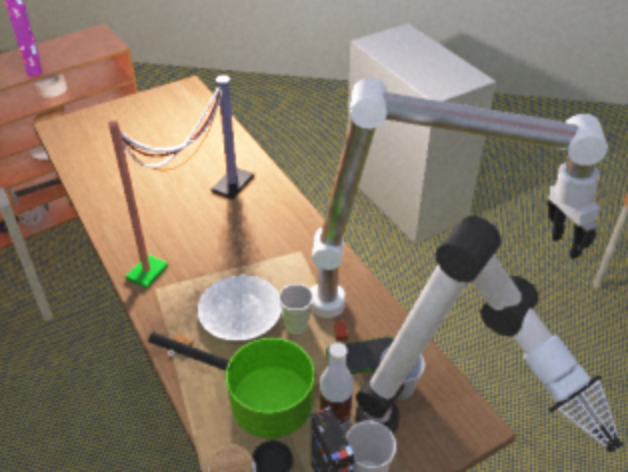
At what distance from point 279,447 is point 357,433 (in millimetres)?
163

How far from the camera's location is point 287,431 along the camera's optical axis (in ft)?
4.445

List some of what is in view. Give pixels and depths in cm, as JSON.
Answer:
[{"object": "bowl", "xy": [273, 461], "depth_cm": 132.6}, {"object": "cup", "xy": [297, 299], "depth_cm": 154.4}]

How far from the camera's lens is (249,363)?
1441 mm

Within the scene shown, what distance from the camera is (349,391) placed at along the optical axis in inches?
50.36

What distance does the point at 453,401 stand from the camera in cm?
142.6

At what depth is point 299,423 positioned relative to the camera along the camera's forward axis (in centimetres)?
136.2

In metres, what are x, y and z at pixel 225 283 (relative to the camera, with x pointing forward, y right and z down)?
(1.625, -0.207, 0.110)

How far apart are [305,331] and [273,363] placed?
116mm

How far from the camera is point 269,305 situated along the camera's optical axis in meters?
1.589

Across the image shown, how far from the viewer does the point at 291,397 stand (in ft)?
4.674

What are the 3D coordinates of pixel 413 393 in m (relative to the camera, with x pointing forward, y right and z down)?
(1.439, 0.199, 0.318)

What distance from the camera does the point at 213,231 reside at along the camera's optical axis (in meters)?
1.776

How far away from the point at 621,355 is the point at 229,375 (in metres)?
1.763
